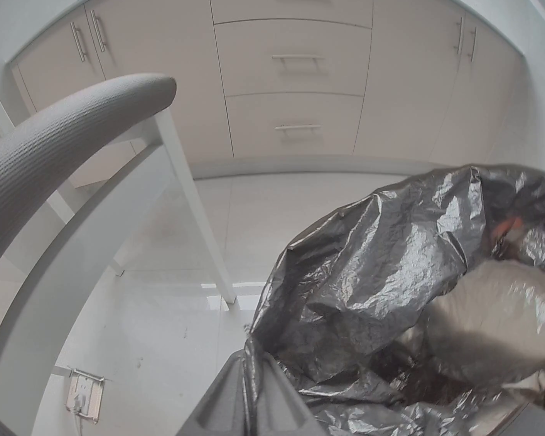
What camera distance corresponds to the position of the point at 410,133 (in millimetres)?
692

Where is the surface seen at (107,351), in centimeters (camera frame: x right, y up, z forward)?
(-40.9, -32.1, 32.1)

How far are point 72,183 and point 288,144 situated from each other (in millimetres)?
987

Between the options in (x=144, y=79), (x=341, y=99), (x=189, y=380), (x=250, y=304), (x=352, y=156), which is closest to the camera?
(x=144, y=79)

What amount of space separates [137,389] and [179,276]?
0.31 m

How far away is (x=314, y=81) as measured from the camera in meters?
0.57

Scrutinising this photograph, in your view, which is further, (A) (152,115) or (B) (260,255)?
(B) (260,255)

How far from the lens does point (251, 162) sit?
0.81 meters

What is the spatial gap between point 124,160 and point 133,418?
853mm

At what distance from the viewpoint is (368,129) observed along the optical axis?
2.251 feet

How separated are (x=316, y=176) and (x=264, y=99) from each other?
14.90 inches

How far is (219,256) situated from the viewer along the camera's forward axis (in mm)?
331

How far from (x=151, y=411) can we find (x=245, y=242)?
498 mm

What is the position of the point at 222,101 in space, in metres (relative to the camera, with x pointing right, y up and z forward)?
(-0.149, 0.378, 0.590)

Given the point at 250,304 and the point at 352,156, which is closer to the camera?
the point at 250,304

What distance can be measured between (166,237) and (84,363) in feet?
1.50

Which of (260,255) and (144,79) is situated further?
(260,255)

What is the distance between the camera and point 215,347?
0.36 meters

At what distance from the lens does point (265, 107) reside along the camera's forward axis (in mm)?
621

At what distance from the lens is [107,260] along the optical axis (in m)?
0.11

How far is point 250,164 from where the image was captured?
0.82 metres

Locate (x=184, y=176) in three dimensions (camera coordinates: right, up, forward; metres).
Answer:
(-0.096, 0.048, 0.211)

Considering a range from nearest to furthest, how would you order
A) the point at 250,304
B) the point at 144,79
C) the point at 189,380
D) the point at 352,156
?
the point at 144,79 < the point at 189,380 < the point at 250,304 < the point at 352,156
